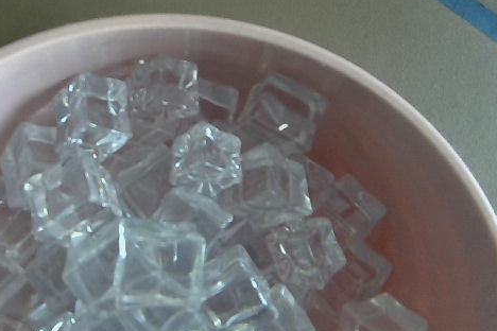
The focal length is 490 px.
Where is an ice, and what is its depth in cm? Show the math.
Location: (377, 323)
Endpoints: (340, 321), (425, 321)
Span in pixels = 425 - 340 = 85 px
Real span: about 2.8 cm
Distance from the camera = focal length * real span / span in pixels = 490 * 2.8 / 85 = 16.1 cm
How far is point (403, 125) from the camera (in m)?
0.133
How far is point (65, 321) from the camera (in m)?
0.171
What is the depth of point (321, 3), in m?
0.222
